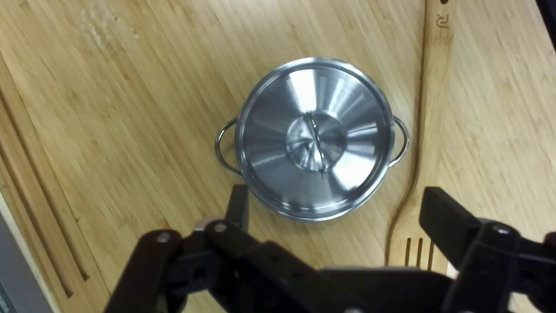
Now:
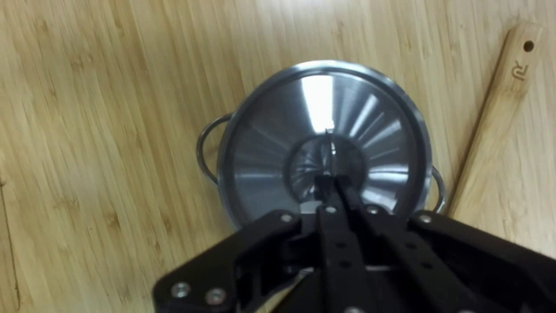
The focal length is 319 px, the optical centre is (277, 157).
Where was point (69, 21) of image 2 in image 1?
[89, 85]
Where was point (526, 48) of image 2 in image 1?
[443, 1]
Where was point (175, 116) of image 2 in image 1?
[187, 133]
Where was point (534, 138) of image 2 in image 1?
[472, 68]
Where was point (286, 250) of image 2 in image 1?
on the gripper
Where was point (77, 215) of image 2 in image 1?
[137, 228]
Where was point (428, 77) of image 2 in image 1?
[373, 46]
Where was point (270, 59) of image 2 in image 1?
[246, 69]
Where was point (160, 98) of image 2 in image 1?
[172, 122]
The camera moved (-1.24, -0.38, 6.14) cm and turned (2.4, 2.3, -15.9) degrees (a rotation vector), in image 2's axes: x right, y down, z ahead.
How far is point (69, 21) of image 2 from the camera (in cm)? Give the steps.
In image 1: (89, 85)
Lens distortion: small
Without the rotation = (89, 85) rotated by (-2.4, -2.3, 15.9) degrees = (100, 46)
Shift in x = 100 - 69 = 31 px
Pixels from centre = 100 - 277 = -177 px
Depth = (focal length * move right - pixels from centre * move ahead) / shift = (319 * (-1.24) - (-177) * 6.14) / 31 = (-395.56 - (-1086.78)) / 31 = 691.22 / 31 = 22.3 cm
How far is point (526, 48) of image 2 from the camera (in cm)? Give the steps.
In image 1: (443, 1)
Lens distortion: small
Without the rotation = (443, 1) rotated by (-2.4, -2.3, 15.9) degrees = (458, 68)
Shift in x = 458 - 526 = -68 px
Pixels from centre = 458 - 277 = 181 px
Depth = (focal length * move right - pixels from centre * move ahead) / shift = (319 * (-1.24) - 181 * 6.14) / (-68) = (-395.56 - 1111.34) / (-68) = -1506.9 / (-68) = 22.2 cm
